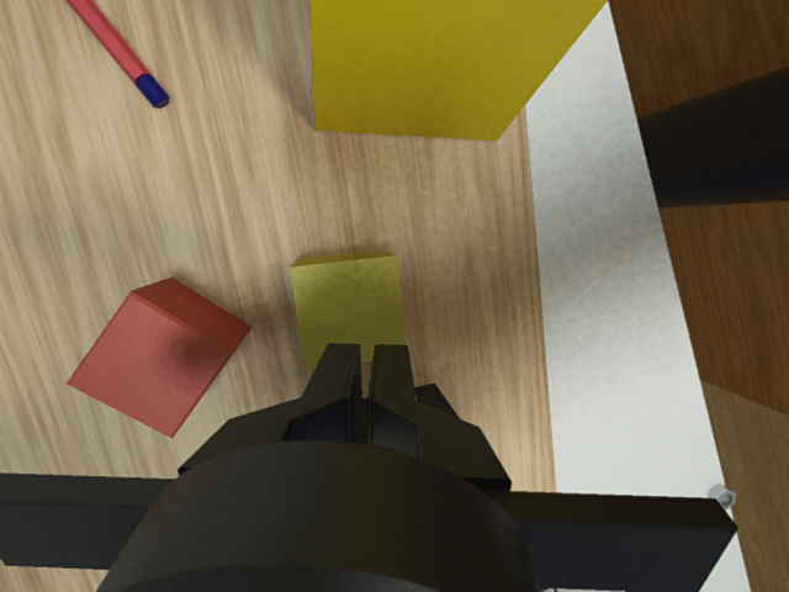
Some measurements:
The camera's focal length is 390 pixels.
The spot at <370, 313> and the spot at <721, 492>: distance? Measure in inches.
10.4 in
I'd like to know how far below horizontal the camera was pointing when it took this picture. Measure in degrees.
76 degrees
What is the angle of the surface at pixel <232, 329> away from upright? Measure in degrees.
0 degrees
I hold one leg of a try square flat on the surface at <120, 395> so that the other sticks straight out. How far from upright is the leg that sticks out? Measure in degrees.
0 degrees
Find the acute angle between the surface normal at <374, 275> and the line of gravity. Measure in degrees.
0 degrees
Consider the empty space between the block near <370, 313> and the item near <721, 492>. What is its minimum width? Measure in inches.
9.4 in
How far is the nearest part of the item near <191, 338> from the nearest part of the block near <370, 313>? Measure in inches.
1.0 in
